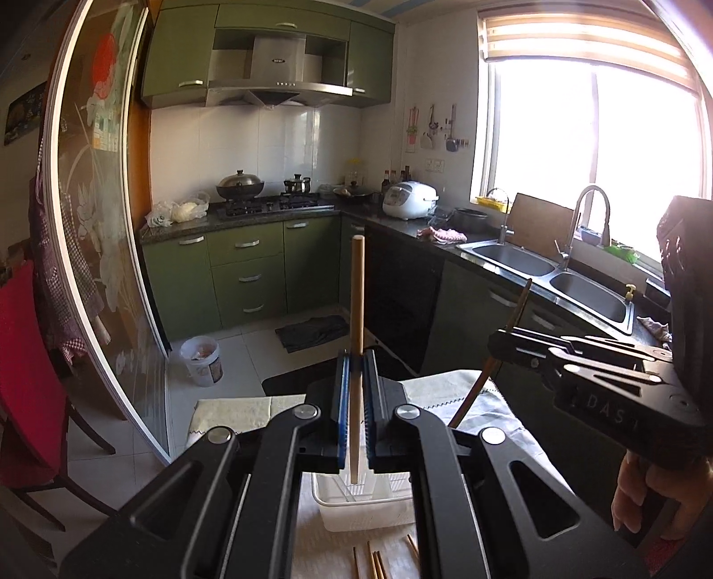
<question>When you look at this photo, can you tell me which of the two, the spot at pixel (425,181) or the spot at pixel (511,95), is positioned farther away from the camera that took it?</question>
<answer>spot at pixel (425,181)</answer>
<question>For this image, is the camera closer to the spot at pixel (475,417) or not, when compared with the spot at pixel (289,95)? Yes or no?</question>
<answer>Yes.</answer>
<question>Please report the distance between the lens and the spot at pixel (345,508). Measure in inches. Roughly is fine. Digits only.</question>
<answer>7</answer>
